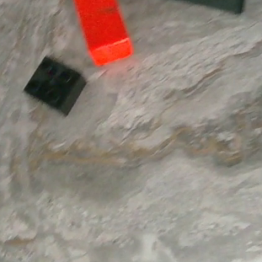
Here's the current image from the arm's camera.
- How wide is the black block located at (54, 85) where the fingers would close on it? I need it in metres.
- 0.035 metres
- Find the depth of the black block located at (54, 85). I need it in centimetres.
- 23.1 centimetres
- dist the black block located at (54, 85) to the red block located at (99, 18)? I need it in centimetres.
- 5.7 centimetres
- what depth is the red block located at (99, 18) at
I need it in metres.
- 0.233 metres
